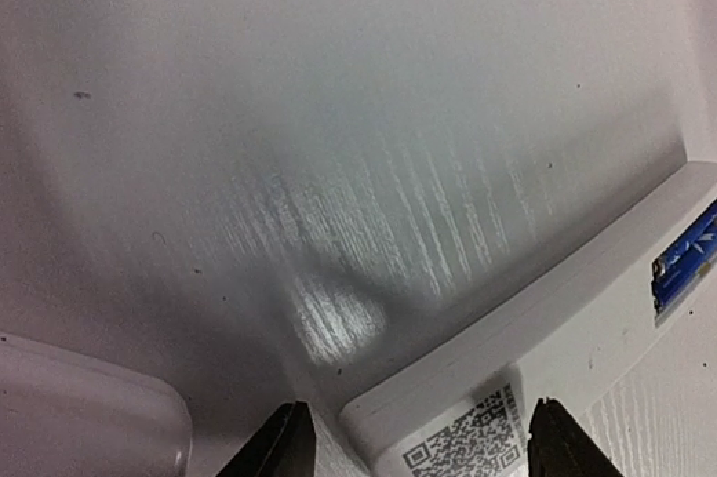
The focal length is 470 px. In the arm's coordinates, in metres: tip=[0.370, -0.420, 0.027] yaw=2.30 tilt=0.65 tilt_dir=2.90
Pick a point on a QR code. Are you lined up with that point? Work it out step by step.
QR code: at (462, 457)
Spot straight below the gripper: (418, 429)
Gap right in the image ≈ 0.007 m
Gap up in the image ≈ -0.007 m
Image right, in the arm's axes = (cos(yaw), sin(yaw)) = (cos(2.30), sin(2.30)) = (-0.666, 0.746)
Image up, in the arm's axes = (-sin(yaw), cos(yaw)) = (-0.746, -0.666)
Move = gap right * image right + gap up * image up = 0.007 * (-0.666, 0.746) + (-0.007) * (-0.746, -0.666) = (0.001, 0.010) m
Goal = tip + move = (0.370, -0.420) + (0.001, 0.010) = (0.371, -0.410) m
Distance to move = sqrt(0.001^2 + 0.010^2) = 0.010 m
Lined up (within 0.02 m)? 0.010 < 0.02, so yes
